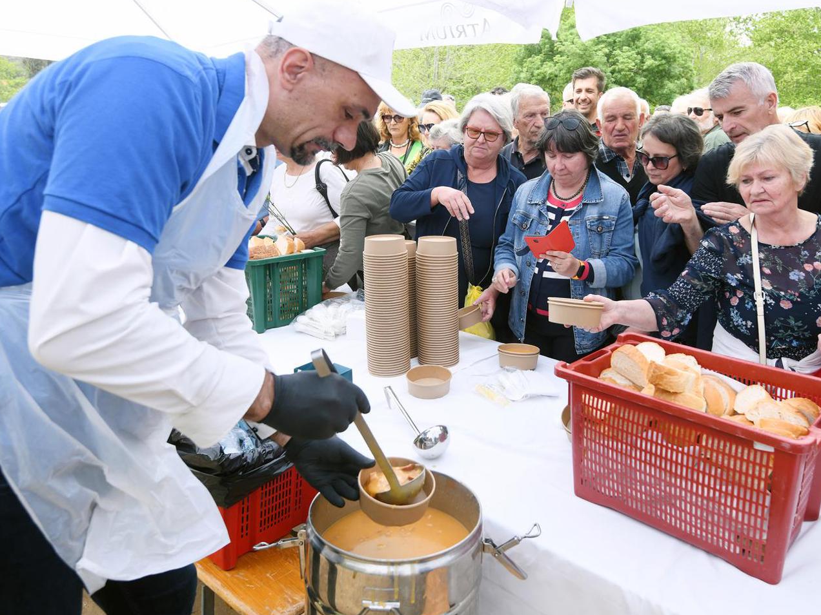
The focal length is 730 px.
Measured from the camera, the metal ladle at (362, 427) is 127 centimetres away.
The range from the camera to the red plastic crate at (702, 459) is 128 centimetres.
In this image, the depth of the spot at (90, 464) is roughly 125 centimetres.
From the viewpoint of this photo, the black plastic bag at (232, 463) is 148 centimetres away.
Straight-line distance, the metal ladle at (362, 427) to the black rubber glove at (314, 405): 10 centimetres.
